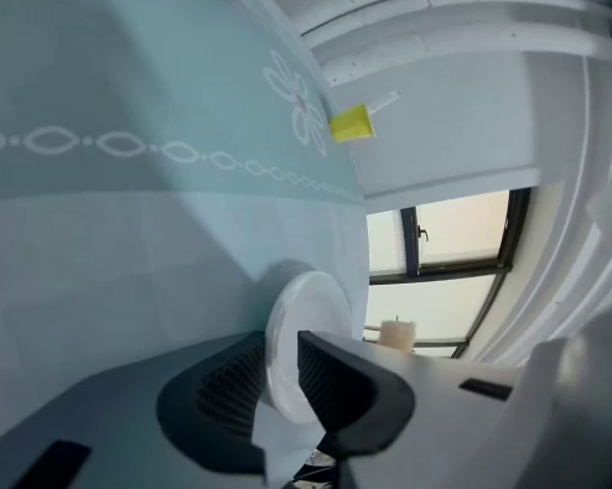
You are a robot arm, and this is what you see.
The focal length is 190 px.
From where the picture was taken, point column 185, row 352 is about 6.5cm away.
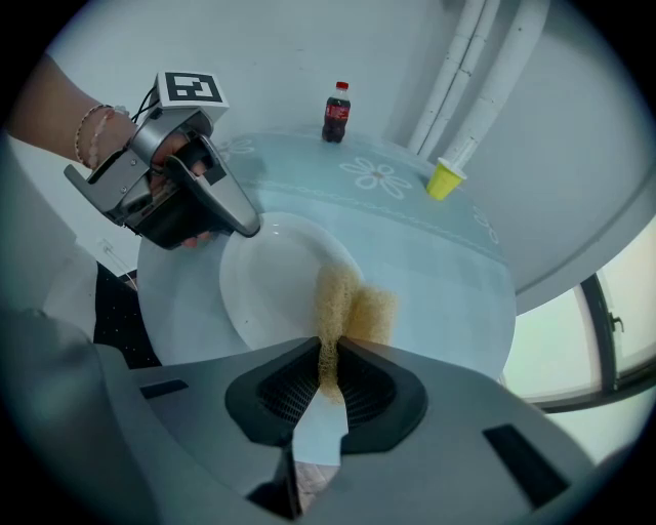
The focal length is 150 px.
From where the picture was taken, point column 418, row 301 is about 15.9cm away.
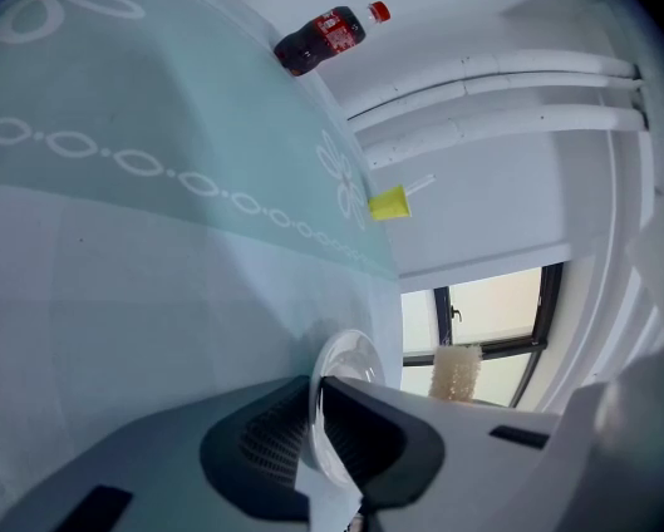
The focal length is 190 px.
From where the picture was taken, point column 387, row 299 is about 36.0cm away.
